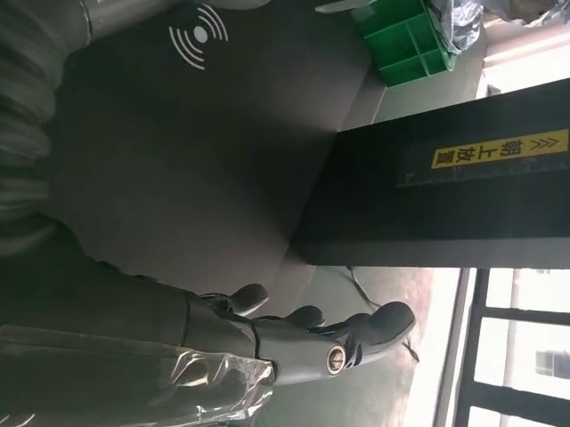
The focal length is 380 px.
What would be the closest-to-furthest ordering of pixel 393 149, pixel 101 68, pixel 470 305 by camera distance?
pixel 101 68 → pixel 393 149 → pixel 470 305

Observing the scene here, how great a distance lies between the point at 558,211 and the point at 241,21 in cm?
25.3

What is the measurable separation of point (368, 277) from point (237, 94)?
0.266 m

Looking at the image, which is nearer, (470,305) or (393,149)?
(393,149)

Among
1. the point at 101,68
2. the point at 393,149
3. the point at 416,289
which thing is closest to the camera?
the point at 101,68

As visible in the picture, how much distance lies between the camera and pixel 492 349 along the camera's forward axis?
5.754 feet

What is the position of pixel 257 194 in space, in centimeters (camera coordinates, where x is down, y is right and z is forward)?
(-1.5, -2.0, 29.6)

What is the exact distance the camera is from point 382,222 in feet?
0.885

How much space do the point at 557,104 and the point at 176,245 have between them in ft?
0.860

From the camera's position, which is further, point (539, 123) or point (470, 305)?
point (470, 305)

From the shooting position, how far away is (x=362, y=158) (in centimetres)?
32.7

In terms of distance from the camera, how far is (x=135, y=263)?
22.4 cm

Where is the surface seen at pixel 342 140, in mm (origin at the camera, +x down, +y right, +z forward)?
(-69, 55, 361)

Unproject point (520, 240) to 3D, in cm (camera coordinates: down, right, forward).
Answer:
(1.5, 13.0, 20.3)

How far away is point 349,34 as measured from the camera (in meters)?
0.412

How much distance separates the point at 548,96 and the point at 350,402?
13.70 inches

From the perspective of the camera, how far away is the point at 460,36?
0.392m

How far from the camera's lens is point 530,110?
24.9 cm

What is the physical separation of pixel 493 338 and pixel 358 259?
1857 mm

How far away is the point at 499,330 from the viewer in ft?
5.875

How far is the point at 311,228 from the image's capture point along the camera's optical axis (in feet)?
1.030

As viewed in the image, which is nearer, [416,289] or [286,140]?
[286,140]

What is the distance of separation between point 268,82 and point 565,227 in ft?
0.759
